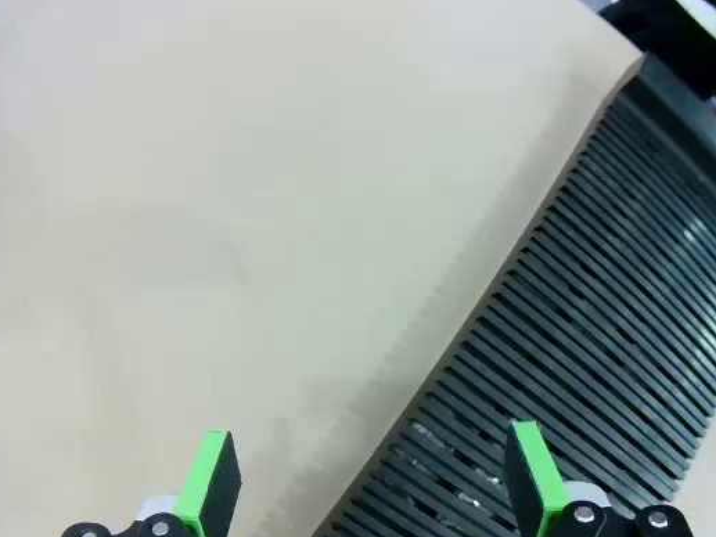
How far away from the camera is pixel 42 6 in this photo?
0.888ft

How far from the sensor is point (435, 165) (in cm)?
27.4

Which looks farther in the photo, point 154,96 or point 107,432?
point 154,96

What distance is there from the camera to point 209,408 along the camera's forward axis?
0.755 feet

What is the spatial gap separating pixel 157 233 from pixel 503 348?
0.185 meters

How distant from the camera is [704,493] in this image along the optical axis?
22.4 cm

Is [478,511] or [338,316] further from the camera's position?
[338,316]

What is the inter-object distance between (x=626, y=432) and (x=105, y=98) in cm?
34.8

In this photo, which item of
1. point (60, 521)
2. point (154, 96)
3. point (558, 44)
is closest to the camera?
point (60, 521)

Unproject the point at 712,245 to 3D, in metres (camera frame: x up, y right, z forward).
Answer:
(0.018, 0.232, 0.269)

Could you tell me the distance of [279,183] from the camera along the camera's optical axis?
0.260 meters

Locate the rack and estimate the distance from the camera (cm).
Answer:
(585, 355), 24.0 cm

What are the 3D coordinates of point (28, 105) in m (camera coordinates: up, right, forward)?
(0.105, -0.205, 0.254)

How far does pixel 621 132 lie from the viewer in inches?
10.96

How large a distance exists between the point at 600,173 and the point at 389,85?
135 mm

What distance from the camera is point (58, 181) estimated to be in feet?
0.807

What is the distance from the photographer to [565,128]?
29.3cm

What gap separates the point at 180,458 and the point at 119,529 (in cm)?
5.3
